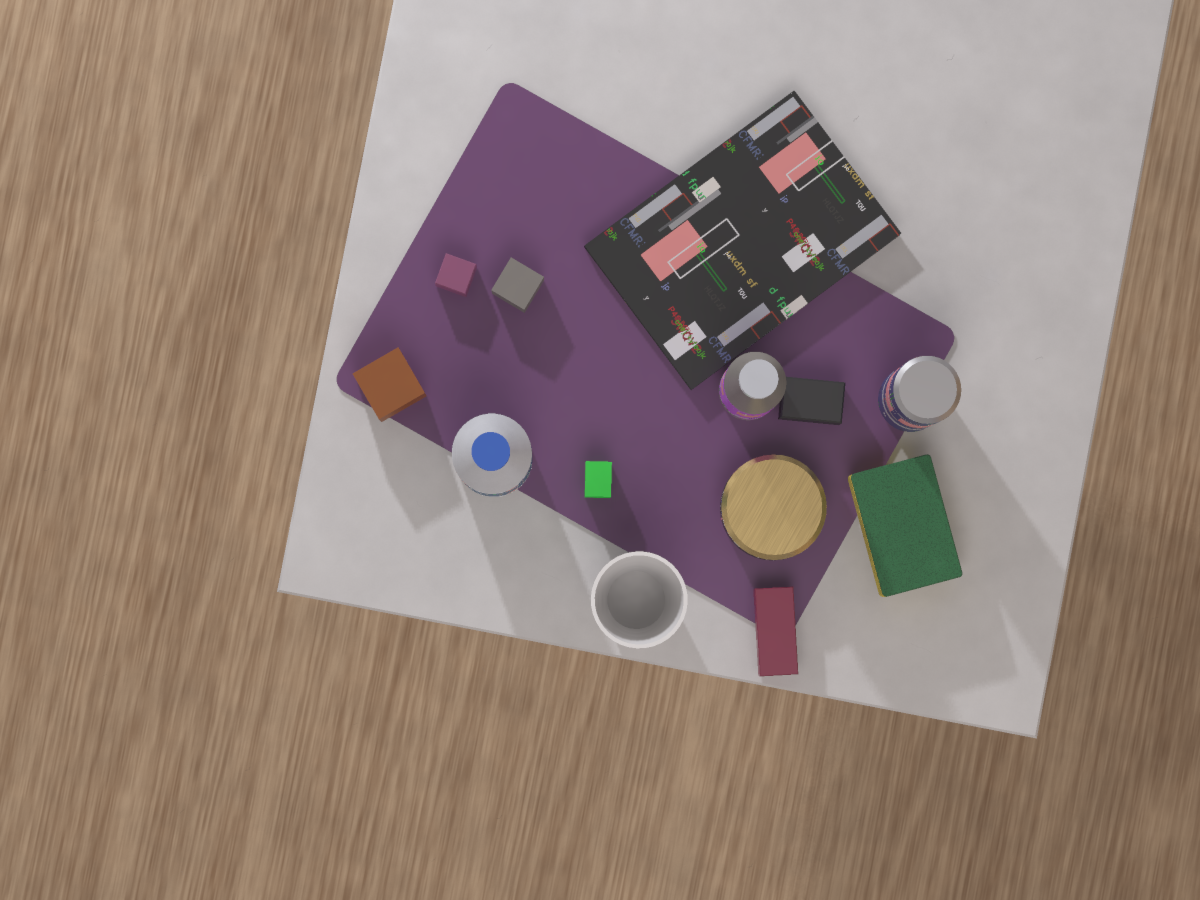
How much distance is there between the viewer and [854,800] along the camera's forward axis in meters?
3.379

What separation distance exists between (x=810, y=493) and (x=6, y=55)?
1.135 m

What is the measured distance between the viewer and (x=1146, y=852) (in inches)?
133.07

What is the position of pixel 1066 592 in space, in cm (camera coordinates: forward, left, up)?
(339.1, -47.3, -14.4)

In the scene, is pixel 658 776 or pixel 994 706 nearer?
pixel 994 706

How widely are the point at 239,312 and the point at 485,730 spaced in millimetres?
491

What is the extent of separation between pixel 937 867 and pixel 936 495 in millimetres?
786

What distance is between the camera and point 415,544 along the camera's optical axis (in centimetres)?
272.6

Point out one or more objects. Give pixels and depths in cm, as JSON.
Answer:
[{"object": "block", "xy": [598, 479], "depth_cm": 269.6}, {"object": "book", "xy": [742, 240], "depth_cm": 272.4}]

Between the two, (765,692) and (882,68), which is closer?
(882,68)

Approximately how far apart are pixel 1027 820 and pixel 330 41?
3.477 feet

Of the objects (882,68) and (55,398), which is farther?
(55,398)

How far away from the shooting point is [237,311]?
339.4 centimetres

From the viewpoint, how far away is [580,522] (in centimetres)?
272.6

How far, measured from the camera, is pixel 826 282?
272.3 centimetres

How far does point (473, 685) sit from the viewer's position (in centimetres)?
337.9

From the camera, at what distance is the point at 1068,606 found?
11.123 feet

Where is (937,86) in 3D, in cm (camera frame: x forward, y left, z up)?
(274.9, -27.7, 29.8)
